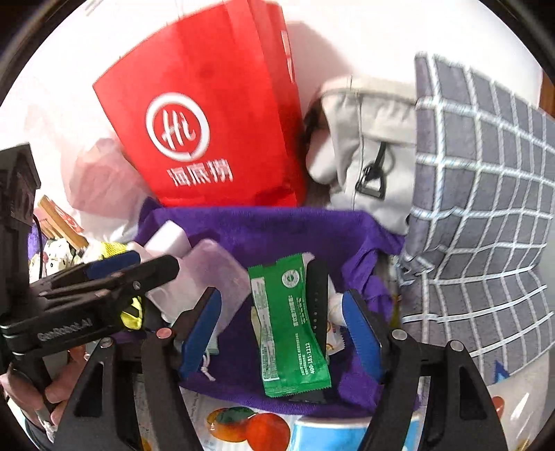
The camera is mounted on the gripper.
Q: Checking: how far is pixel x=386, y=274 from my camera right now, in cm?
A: 21.7
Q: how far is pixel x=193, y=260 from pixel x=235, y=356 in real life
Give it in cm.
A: 11.0
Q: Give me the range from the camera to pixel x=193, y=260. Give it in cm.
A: 21.7
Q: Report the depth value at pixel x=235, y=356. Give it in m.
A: 0.183
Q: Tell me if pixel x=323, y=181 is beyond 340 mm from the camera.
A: No.
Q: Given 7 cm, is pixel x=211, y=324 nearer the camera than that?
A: No.
